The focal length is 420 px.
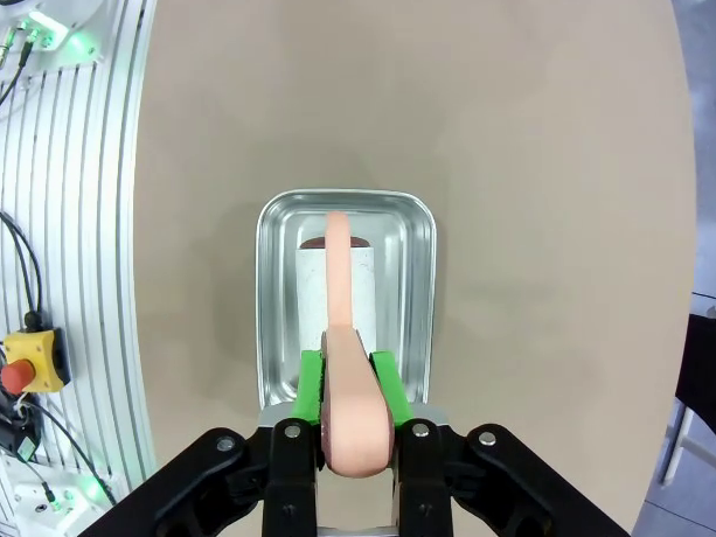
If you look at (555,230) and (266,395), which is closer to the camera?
(266,395)

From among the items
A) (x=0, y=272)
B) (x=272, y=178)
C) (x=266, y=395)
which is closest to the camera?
(x=266, y=395)

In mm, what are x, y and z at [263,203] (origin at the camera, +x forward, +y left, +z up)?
(338, 78, 53)

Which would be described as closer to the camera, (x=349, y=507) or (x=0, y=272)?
(x=349, y=507)

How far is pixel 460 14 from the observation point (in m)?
0.34

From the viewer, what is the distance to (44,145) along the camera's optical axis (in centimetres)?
44.3

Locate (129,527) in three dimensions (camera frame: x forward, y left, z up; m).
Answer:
(0.066, 0.047, -0.053)

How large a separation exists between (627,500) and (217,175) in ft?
1.98

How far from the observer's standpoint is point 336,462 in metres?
0.10

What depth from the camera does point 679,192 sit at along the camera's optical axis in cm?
37.3

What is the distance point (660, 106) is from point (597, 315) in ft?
0.82

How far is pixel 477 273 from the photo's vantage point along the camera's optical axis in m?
0.36

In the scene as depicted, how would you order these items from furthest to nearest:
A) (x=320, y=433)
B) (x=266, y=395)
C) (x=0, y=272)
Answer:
1. (x=0, y=272)
2. (x=266, y=395)
3. (x=320, y=433)

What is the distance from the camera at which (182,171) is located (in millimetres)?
330

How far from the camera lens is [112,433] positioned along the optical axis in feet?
1.62

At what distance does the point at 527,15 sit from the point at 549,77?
69mm

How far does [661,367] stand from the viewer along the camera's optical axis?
391mm

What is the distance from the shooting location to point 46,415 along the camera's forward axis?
47.8 centimetres

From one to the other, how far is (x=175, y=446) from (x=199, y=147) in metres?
0.27

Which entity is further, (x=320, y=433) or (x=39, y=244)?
(x=39, y=244)

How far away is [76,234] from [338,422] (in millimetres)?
515

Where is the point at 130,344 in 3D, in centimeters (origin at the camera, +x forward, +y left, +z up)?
(48.3, 29.3, -9.8)
